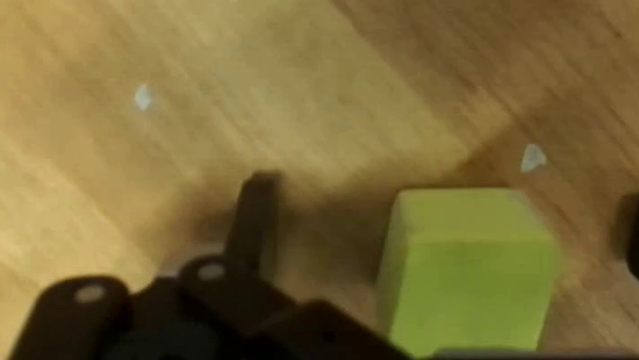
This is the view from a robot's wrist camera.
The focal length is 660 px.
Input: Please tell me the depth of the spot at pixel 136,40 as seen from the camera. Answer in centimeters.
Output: That's 15.5 centimeters.
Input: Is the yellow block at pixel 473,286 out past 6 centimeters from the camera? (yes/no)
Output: Yes.
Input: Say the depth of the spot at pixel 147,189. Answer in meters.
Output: I'd estimate 0.163 meters.
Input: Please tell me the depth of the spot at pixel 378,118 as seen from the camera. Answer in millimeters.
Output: Close to 156 millimeters.
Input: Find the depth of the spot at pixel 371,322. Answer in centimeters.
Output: Looks like 16.7 centimeters.
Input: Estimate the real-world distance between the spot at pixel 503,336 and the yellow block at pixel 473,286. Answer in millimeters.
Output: I get 13 millimeters.
